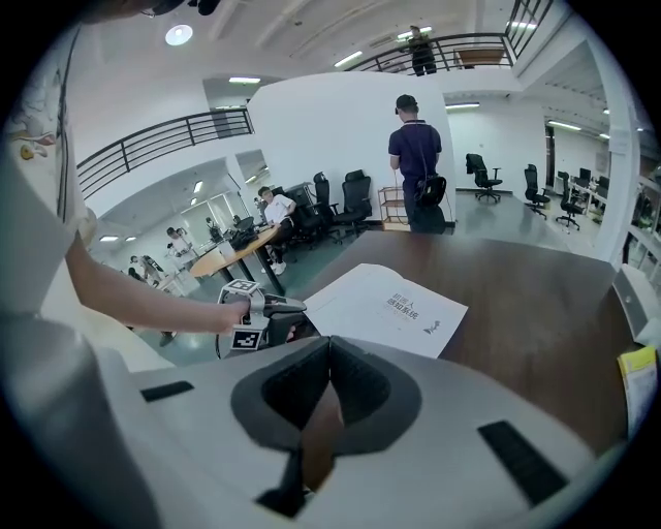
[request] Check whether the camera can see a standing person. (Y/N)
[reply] Y
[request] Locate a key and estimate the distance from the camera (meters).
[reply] no key visible
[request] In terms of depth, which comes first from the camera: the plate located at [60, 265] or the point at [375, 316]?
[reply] plate not found
